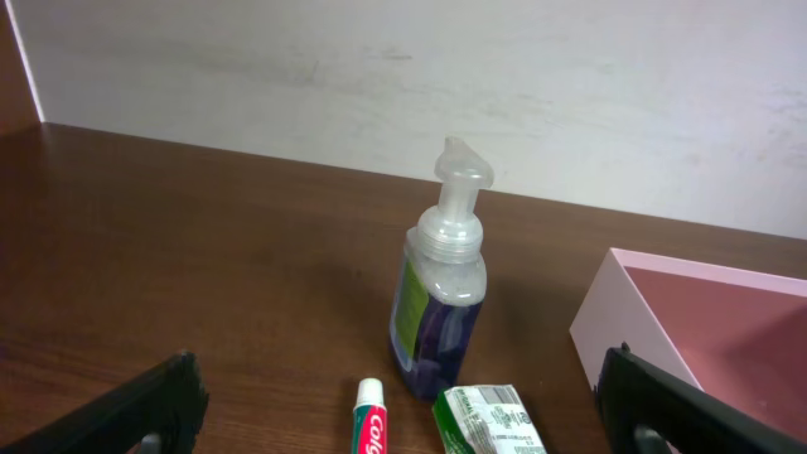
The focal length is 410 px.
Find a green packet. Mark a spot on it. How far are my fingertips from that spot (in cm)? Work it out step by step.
Where the fingertips would meet: at (400, 373), depth ≈ 9.5 cm
Green packet: at (491, 423), depth ≈ 24.0 cm
Ahead = object depth − fingertip depth = 24.0 − 9.5 = 14.5 cm
Right of the fingertips ≈ 5.2 cm
Down from the fingertips ≈ 8.1 cm
Total distance = √(ahead² + right² + down²) = √(14.5² + 5.2² + 8.1²) = 17.4 cm
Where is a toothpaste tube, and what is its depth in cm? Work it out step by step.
Pixel: (370, 428)
Edges: (353, 416), (386, 416)
Size in the image = 386 − 353 = 33 px
True size ≈ 2.0 cm
Depth = focal length × true size / size in the image = 410 × 2.0 / 33 = 24.8 cm
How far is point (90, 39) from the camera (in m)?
0.56
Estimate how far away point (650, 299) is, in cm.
34.3
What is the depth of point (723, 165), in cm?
59.7
